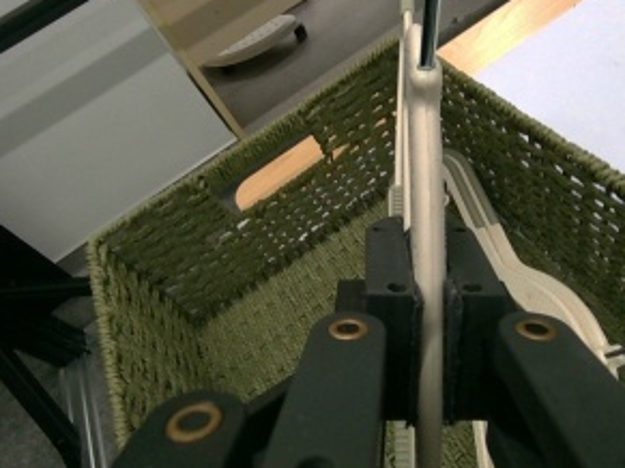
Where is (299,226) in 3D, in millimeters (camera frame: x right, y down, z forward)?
(-9, -6, 382)

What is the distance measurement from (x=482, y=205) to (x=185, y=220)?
0.205m

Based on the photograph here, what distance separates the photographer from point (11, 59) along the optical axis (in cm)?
114.9

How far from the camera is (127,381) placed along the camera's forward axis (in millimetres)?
249

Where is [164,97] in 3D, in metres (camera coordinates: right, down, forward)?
(-0.404, -0.377, 1.339)

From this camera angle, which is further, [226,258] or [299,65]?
[299,65]

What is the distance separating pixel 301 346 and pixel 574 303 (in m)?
0.193

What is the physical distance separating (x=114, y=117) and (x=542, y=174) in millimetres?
1278

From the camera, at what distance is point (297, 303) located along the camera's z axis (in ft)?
1.201

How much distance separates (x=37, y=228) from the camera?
138.7 centimetres

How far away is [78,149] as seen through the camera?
4.318 feet

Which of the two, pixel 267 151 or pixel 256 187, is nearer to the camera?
pixel 267 151

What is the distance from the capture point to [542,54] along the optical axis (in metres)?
0.424

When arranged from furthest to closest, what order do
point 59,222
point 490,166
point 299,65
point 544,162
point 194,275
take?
1. point 299,65
2. point 59,222
3. point 194,275
4. point 490,166
5. point 544,162

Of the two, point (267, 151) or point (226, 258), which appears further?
point (226, 258)

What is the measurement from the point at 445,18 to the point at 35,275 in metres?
1.466

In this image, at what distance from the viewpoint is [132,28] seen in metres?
1.210

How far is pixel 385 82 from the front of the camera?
0.336 meters

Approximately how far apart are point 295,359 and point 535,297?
18.0cm

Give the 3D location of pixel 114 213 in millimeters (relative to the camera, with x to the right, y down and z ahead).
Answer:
(-583, -61, 1466)

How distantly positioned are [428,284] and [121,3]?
4.311 ft

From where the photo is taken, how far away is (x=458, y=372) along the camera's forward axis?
78mm

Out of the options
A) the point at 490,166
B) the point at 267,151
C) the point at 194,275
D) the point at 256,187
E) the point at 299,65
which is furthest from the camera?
the point at 299,65
